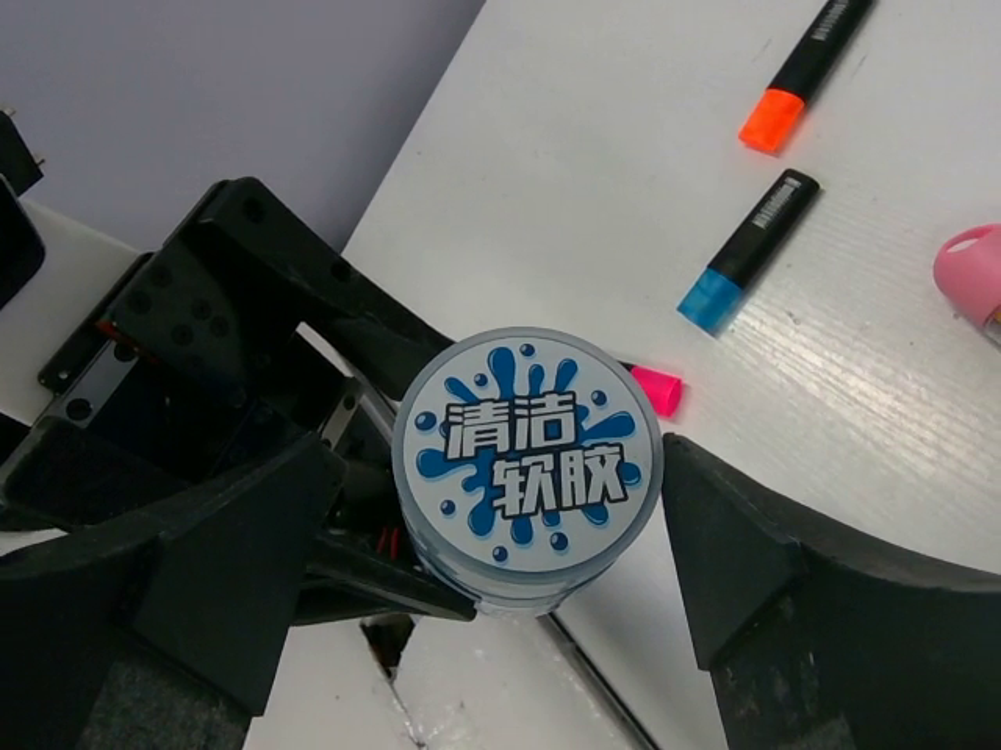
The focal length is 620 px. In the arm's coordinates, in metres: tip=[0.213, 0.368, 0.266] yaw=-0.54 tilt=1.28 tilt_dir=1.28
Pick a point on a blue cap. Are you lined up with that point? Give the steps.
Blue cap: at (710, 300)
Spot straight below the gripper: (490, 449)
Offset right in the image ≈ -0.027 m (measured in the arm's xy plane; from this camera angle, the point appears right of the landing spot)
Offset up in the image ≈ 0.125 m
Image right, in the arm's axes = (cos(yaw), sin(yaw)) = (cos(-0.54), sin(-0.54)) = (0.858, -0.514)
Image up, in the arm's axes = (-sin(yaw), cos(yaw)) = (0.514, 0.858)
Move = offset right × image right + offset up × image up = -0.027 × (0.858, -0.514) + 0.125 × (0.514, 0.858) = (0.041, 0.121) m
New position = tip + move = (0.213, 0.368) + (0.041, 0.121) = (0.254, 0.489) m
Length of the move = √(0.041² + 0.121²) = 0.128 m
Lined up (within 0.02 m)? 0.128 ≥ 0.02, so no
